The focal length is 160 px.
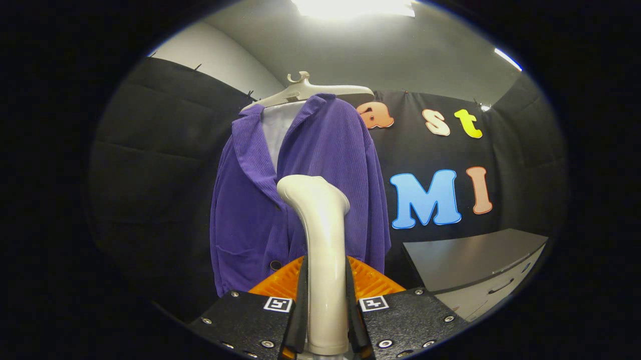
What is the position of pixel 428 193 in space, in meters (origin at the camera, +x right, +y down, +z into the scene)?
(0.501, 0.041, 0.687)

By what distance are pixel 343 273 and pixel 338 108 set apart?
0.327 m

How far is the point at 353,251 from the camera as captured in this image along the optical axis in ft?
0.774

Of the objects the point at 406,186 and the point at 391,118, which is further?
the point at 391,118

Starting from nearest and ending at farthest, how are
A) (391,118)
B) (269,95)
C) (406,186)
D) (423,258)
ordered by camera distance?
(423,258) → (406,186) → (391,118) → (269,95)

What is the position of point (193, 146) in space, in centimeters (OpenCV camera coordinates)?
(-72.7, -25.4, 66.1)

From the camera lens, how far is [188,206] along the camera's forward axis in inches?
24.78

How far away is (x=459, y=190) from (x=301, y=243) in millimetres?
821

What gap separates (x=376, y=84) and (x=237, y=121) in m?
2.854

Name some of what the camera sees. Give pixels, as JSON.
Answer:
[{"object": "pale plastic hanger", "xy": [305, 92]}]

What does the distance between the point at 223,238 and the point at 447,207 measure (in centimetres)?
88.4

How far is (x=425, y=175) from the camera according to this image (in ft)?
2.340

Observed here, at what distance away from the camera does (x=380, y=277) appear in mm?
95

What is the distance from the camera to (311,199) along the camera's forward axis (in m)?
0.151

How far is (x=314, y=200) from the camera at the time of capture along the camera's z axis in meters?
0.151

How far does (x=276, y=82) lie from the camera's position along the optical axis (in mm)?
2205

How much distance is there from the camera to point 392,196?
74.9 cm

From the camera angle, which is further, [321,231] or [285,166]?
[285,166]
